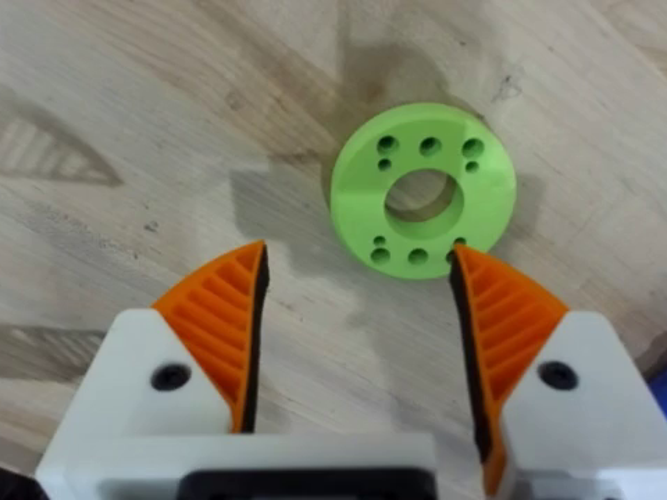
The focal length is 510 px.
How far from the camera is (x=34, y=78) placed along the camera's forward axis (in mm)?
230

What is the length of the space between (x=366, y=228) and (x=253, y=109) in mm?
77

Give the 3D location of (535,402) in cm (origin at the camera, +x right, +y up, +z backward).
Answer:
(3.6, -2.7, -8.9)

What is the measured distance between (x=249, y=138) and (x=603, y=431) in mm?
199

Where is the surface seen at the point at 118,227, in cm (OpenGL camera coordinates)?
(-11.2, 1.2, -26.9)

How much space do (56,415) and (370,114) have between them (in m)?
0.285

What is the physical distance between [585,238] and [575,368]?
0.659ft

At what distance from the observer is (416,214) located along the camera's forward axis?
262 mm

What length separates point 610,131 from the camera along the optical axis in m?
0.240

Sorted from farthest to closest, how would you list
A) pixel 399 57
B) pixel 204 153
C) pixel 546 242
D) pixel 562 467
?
pixel 546 242 > pixel 204 153 > pixel 399 57 > pixel 562 467

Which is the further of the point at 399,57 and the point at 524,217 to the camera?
the point at 524,217

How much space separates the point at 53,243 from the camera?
27.5 centimetres

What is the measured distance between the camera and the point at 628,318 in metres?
0.300

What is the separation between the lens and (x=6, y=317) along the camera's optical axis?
0.301m

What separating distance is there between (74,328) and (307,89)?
0.651 ft

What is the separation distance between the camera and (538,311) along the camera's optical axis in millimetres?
113

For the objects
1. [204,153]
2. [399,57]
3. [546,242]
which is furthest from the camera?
[546,242]

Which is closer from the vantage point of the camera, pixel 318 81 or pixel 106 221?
pixel 318 81

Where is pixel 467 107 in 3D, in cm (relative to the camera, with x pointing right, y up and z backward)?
(6.3, 6.7, -23.4)

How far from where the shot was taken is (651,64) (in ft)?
0.734

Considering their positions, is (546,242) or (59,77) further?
(546,242)

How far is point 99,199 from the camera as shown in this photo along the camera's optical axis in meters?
0.261

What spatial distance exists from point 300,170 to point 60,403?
0.230 meters
